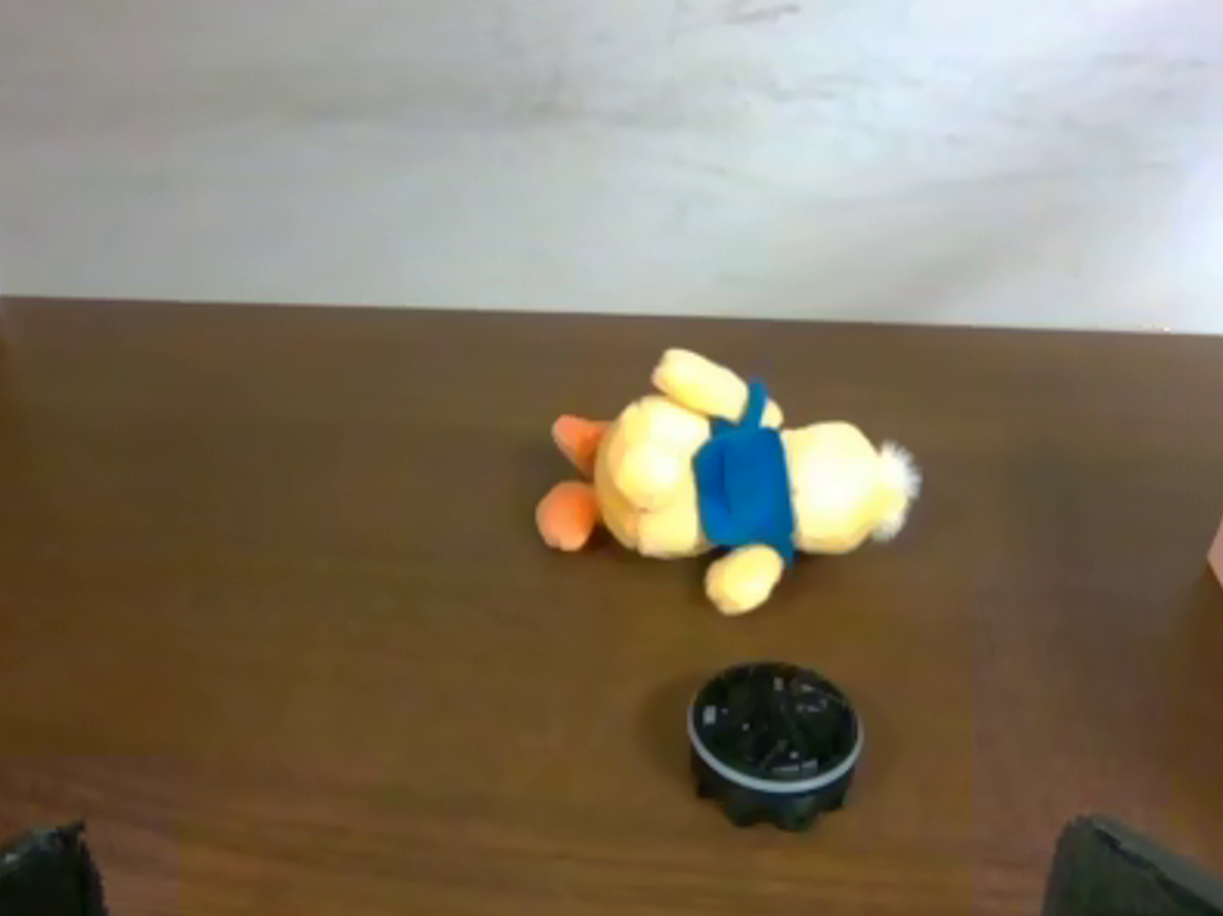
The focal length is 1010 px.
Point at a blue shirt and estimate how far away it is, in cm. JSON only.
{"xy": [738, 459], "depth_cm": 37.3}
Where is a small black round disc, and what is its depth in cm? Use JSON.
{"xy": [772, 722], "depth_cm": 30.5}
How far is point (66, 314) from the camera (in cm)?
66.0
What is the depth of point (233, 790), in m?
0.319
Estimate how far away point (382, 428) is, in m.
0.512
